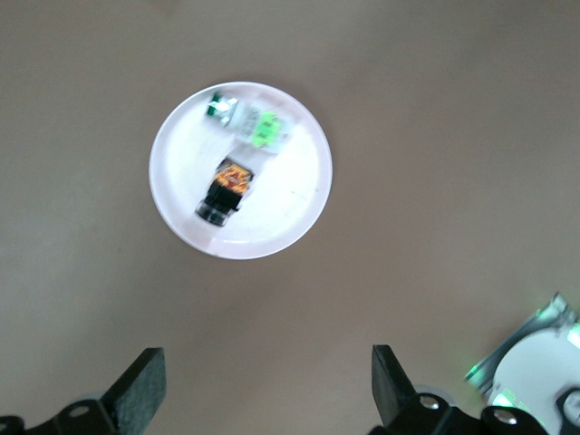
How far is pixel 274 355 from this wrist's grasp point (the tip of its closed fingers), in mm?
325

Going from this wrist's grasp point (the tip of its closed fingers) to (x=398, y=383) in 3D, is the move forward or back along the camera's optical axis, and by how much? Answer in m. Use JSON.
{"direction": "back", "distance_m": 0.049}

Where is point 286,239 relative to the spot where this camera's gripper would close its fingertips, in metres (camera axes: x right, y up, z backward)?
(0.003, 0.041, -0.238)

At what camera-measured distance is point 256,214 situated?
1.292 feet

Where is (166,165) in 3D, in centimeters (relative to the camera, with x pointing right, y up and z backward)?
(-12.8, 5.7, -35.4)

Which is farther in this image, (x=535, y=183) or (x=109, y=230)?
(x=535, y=183)

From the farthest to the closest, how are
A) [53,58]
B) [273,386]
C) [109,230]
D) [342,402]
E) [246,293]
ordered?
[342,402] > [273,386] > [246,293] > [109,230] > [53,58]

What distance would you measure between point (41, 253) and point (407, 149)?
41.4 centimetres

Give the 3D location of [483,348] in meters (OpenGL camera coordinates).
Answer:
(0.295, -0.197, -0.539)

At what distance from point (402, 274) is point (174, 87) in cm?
35.0

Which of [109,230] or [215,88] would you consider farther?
[109,230]

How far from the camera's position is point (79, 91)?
0.32 meters

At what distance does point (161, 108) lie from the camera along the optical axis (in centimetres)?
34.0

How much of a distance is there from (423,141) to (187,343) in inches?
14.73

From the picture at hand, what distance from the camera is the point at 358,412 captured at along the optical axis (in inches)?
21.03

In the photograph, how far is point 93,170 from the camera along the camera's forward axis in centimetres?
34.7

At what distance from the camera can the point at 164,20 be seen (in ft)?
1.04

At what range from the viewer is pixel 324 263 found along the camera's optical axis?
434mm

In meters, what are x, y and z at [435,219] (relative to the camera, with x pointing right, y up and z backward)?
(0.180, 0.002, -0.443)

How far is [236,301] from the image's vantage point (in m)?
0.43

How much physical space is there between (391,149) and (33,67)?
0.36 m

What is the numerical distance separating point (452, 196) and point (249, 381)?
0.36 metres

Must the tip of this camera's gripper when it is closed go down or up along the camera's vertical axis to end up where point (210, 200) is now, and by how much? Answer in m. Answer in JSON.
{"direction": "up", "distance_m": 0.083}

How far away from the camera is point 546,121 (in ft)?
1.40

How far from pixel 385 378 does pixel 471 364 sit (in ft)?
1.70

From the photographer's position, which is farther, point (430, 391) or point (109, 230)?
point (430, 391)

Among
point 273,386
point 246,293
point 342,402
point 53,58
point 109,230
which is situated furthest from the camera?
point 342,402
